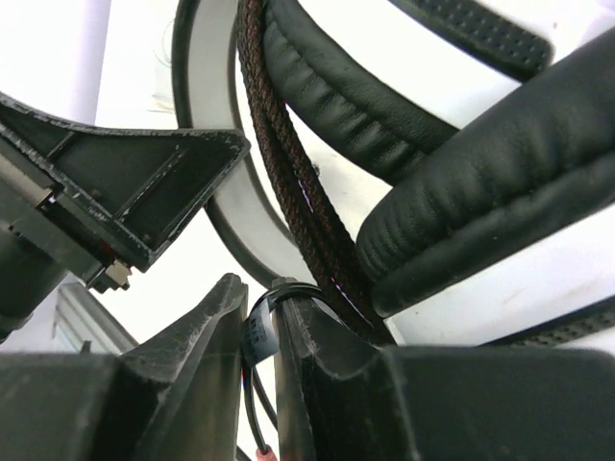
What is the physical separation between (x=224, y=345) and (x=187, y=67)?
144 millimetres

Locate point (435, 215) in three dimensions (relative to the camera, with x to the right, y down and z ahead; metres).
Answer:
(0.032, -0.004, 0.108)

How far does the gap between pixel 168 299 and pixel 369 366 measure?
1.314 feet

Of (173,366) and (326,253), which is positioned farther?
(326,253)

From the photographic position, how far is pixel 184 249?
0.390 meters

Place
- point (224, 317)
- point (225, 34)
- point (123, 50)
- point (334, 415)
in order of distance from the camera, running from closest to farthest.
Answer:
point (334, 415), point (224, 317), point (225, 34), point (123, 50)

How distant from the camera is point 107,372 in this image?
0.115 ft

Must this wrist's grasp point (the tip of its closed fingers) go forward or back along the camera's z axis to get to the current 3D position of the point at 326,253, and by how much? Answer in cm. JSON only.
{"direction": "back", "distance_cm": 2.0}

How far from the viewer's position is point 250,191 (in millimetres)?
234

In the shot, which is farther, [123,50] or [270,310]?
[123,50]

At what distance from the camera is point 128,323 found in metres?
0.463

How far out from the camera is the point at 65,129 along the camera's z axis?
164 mm

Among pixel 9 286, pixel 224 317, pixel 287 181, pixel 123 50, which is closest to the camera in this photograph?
pixel 224 317

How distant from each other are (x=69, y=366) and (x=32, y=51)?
60.9 centimetres

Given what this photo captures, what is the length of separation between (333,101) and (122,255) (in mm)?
114

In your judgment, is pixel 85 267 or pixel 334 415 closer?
pixel 334 415

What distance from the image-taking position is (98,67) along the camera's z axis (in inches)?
21.59

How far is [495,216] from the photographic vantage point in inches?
4.08

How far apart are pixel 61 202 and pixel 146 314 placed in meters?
0.306

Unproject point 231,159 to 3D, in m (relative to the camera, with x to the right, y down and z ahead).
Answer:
(-0.039, -0.036, 0.210)

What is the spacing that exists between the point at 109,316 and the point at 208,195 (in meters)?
0.382

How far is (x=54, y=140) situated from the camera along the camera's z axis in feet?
0.536

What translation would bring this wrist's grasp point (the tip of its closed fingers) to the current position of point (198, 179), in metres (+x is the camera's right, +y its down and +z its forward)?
(-0.036, -0.043, 0.052)

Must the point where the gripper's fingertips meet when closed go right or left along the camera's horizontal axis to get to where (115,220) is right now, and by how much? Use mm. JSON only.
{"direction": "left", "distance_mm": 64}

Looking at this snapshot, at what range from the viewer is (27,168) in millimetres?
153

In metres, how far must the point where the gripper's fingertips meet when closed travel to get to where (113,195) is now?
0.083

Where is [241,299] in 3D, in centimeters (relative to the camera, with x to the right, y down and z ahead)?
(-2.0, 2.0, 12.3)
